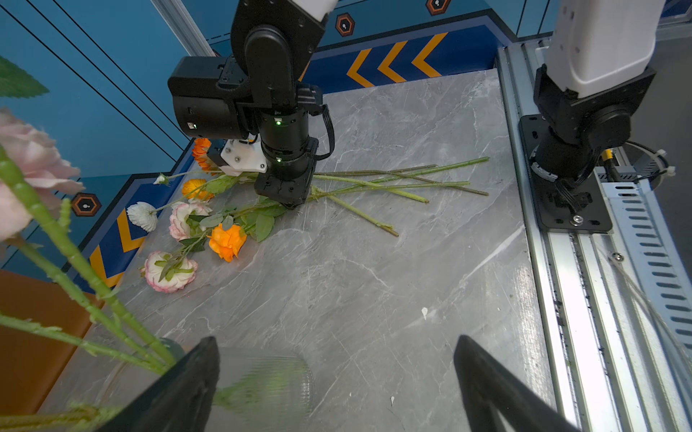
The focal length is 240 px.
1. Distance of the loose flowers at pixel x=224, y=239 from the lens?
About 418 mm.
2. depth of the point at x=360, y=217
404 mm.
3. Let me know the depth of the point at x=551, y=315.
The depth is 272 mm.
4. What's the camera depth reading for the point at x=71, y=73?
450 mm.
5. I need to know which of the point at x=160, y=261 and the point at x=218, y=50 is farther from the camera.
the point at x=218, y=50
